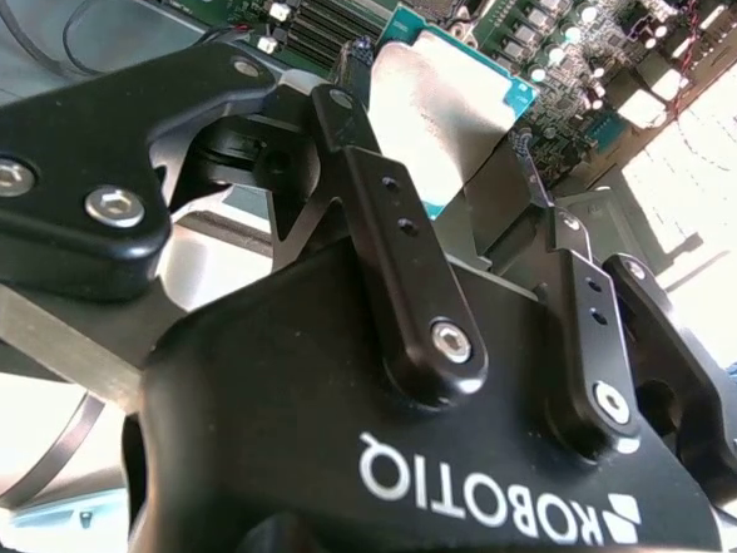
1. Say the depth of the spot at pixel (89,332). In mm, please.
About 72 mm
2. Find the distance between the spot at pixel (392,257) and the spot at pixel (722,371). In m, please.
About 0.086 m
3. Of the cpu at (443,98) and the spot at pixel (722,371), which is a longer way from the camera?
The cpu at (443,98)
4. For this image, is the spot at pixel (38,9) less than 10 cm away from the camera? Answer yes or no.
No
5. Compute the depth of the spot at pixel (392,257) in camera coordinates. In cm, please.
About 8.2 cm
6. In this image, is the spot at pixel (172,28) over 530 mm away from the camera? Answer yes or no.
No
